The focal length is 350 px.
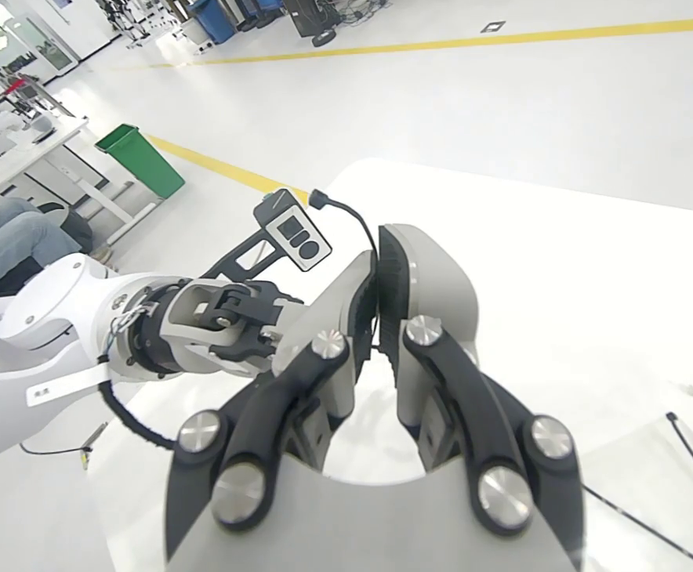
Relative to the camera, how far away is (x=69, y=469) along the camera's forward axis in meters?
1.602

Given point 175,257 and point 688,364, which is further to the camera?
point 175,257

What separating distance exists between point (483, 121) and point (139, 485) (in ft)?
5.796

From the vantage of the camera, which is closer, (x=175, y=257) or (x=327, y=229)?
(x=327, y=229)

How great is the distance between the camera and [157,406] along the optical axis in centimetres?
49.0

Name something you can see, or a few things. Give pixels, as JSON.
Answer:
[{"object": "zip tie", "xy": [375, 248]}, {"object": "clear sheet", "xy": [628, 487]}]

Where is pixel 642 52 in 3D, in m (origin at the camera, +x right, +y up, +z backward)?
(1.312, 1.032, -1.331)

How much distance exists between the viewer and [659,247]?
309mm

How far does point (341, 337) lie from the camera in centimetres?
9.0

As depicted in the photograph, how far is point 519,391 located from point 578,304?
103 millimetres

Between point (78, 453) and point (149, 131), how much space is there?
10.742ft

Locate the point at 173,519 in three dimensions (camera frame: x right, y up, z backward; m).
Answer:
(-0.029, -0.039, -0.067)

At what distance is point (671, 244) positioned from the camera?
30.6 centimetres

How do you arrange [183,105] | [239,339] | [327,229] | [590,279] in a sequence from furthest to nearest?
[183,105]
[327,229]
[590,279]
[239,339]

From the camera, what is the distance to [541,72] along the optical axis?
1559 mm

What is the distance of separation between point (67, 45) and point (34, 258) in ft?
16.935

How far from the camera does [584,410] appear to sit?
0.276m

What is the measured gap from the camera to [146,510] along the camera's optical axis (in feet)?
1.360
